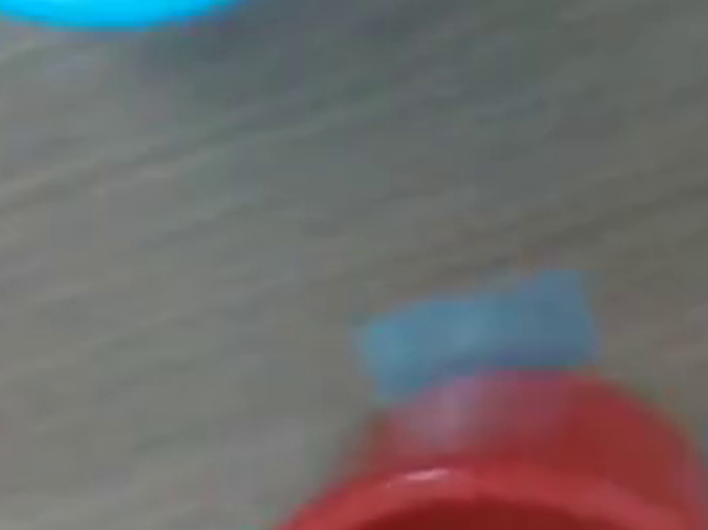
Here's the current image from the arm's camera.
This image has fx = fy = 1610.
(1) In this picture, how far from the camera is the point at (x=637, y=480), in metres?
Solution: Estimated at 0.240 m.
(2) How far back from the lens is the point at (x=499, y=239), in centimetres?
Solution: It's 29.7 cm away.
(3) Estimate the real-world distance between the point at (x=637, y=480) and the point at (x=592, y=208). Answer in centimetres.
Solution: 6.8 cm or so.
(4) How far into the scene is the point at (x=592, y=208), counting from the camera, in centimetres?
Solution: Approximately 29.3 cm.
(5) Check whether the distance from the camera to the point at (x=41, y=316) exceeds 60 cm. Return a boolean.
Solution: false
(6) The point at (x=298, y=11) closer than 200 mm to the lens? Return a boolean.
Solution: false
